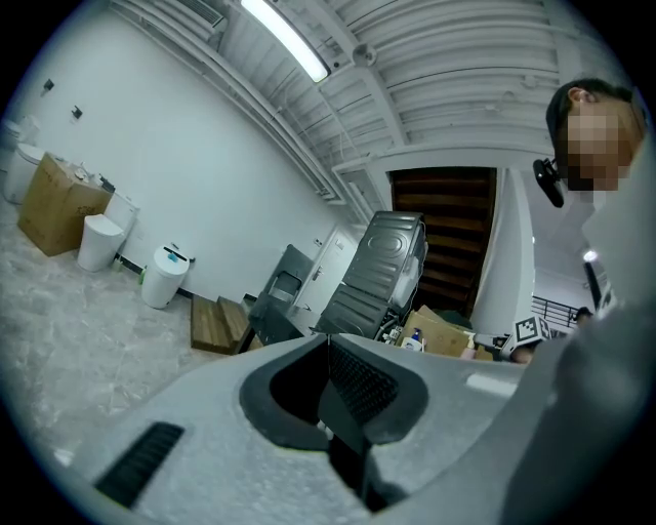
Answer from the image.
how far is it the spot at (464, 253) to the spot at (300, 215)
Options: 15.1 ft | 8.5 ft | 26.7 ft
8.5 ft

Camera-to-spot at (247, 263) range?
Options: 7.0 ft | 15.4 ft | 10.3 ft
7.0 ft

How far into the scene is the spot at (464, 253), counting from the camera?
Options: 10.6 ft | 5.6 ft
5.6 ft

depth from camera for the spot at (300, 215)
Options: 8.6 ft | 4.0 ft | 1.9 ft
8.6 ft

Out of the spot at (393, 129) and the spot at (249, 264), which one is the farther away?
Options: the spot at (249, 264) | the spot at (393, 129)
the spot at (249, 264)

